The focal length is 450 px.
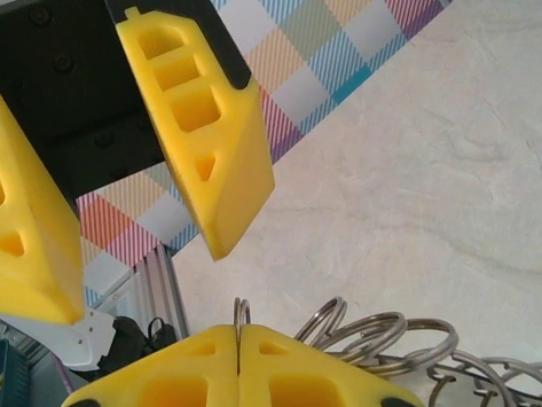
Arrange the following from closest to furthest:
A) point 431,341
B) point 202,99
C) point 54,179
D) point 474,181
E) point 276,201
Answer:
point 202,99
point 54,179
point 431,341
point 474,181
point 276,201

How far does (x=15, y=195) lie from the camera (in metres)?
0.09

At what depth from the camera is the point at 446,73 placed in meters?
0.68

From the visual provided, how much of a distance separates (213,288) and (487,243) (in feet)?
1.30

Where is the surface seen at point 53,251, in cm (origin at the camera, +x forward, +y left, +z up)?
(9.2, 4.6, -1.0)

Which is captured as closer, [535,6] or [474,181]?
[474,181]

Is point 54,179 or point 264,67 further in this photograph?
point 264,67

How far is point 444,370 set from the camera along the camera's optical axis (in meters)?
0.42

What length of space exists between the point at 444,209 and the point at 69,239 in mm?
499

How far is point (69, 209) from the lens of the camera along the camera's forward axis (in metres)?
0.13

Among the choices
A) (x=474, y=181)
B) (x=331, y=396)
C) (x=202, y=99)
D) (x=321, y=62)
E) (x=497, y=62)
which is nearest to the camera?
(x=331, y=396)

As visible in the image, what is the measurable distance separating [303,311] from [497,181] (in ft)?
0.89

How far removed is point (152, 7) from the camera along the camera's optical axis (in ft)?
0.37

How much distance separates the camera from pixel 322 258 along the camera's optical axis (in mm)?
611

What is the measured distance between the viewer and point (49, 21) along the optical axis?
0.12m

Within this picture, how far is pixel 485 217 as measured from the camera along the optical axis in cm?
50.6

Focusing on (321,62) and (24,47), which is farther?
(321,62)

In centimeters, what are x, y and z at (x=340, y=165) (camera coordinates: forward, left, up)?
(70.0, -10.6, 5.9)

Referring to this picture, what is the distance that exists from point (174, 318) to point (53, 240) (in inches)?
25.99

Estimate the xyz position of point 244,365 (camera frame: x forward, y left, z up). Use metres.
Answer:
(0.074, 0.004, -0.026)

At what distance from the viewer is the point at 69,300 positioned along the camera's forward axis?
0.283 feet

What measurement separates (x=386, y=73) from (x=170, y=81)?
2.367ft

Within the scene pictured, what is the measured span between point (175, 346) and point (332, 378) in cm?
2.8
